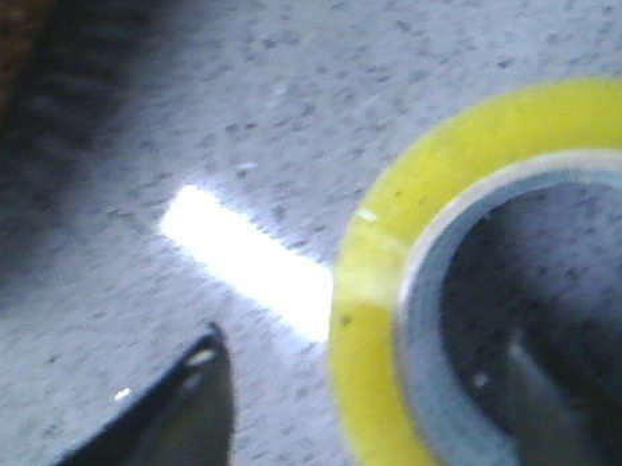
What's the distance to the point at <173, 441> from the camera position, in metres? 0.084 m
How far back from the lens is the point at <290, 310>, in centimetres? 20.8 cm
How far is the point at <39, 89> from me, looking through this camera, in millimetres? 239 mm
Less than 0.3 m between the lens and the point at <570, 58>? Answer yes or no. yes
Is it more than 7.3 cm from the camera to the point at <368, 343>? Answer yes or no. yes
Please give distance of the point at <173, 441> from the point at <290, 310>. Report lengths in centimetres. 12.4 cm
